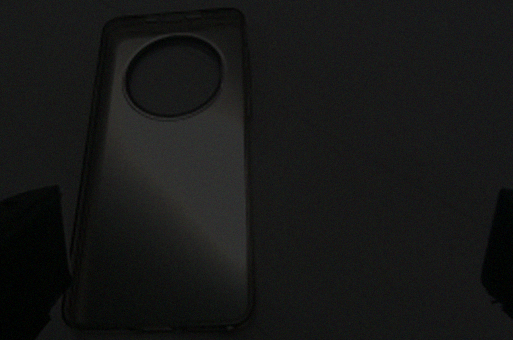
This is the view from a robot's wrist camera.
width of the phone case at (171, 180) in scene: 0.082 meters
